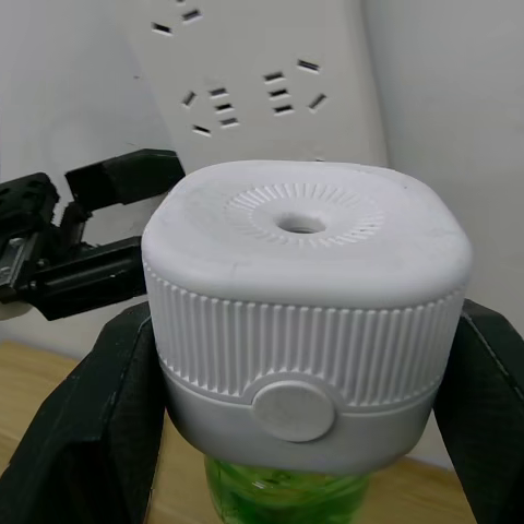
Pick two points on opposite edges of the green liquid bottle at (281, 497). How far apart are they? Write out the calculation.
Real span ≈ 3.4 cm
Edge pixels: (209, 489), (358, 506)
Apparent span = sqrt((358 - 209)^2 + (506 - 489)^2) = 150 px
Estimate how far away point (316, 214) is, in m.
0.082
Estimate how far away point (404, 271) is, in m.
0.061
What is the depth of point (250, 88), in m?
0.157
